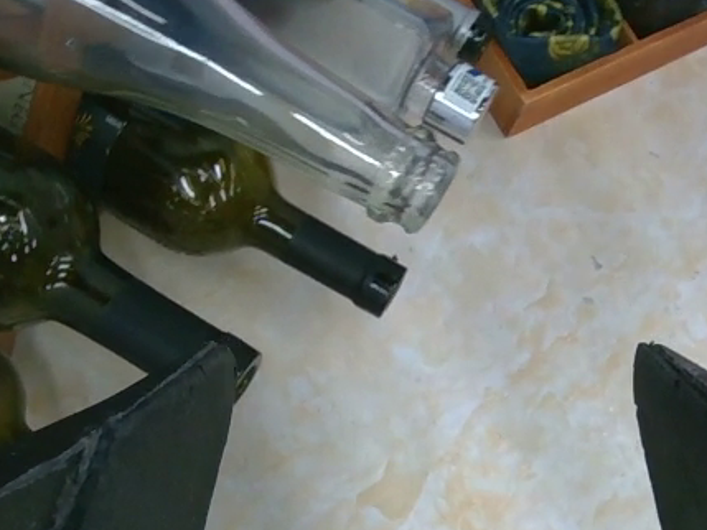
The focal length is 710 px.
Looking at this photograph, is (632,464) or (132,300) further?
(632,464)

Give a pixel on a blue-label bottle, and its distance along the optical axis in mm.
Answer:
(330, 13), 297 mm

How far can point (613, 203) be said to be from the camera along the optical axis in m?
0.455

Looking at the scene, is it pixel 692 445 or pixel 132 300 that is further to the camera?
pixel 132 300

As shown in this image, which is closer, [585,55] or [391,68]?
[391,68]

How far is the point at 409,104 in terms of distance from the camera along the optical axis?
30.8 centimetres

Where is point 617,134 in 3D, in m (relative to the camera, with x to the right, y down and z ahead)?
(0.180, -0.089, 0.469)

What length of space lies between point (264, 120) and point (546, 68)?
264 millimetres

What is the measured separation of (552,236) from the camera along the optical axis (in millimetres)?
448

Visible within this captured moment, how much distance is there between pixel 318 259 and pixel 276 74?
14.8 cm

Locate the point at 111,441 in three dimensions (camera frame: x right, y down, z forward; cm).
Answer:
(-3.1, 2.3, 9.6)

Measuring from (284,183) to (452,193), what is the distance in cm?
10.7

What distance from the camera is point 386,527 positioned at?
0.398 m

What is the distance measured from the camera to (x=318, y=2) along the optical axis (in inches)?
11.70

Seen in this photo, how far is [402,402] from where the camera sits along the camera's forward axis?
41.8 centimetres

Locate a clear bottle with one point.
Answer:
(182, 55)

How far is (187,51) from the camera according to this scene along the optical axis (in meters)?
0.214

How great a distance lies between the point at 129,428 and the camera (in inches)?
4.00
